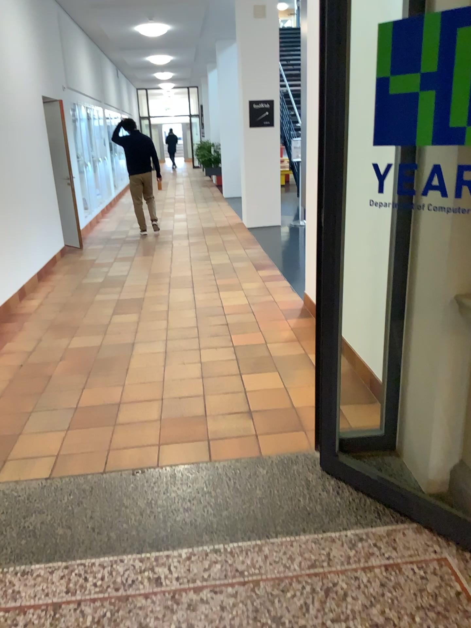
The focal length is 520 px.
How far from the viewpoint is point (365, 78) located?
2846 millimetres

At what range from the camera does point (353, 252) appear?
3.29 metres

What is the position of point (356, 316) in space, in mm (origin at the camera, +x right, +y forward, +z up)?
(785, 3381, -61)

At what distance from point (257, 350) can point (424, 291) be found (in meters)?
1.84

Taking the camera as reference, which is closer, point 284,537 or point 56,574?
point 56,574

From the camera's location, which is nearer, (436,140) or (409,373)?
(436,140)

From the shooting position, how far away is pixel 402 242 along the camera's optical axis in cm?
219

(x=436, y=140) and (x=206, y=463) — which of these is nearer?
(x=436, y=140)

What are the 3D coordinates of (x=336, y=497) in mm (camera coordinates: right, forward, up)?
(433, 2227, -814)

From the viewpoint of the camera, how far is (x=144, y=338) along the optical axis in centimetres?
412

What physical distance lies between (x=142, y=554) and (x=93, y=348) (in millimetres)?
2230

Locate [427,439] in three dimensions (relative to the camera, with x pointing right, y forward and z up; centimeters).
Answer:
(81, 219, -55)

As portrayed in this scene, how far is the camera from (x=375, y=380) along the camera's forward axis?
3217 millimetres

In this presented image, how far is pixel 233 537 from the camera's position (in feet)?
6.68

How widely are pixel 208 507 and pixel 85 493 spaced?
566mm

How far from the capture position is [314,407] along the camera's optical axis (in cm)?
239

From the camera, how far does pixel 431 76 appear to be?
64.1 inches

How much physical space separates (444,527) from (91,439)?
173cm

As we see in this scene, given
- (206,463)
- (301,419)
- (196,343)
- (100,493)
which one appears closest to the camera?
(100,493)

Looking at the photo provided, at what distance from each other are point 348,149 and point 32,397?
243 cm

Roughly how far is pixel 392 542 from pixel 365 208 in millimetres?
1909

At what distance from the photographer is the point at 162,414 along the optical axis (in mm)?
2957

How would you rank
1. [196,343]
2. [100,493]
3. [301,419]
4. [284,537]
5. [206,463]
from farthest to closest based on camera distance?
1. [196,343]
2. [301,419]
3. [206,463]
4. [100,493]
5. [284,537]
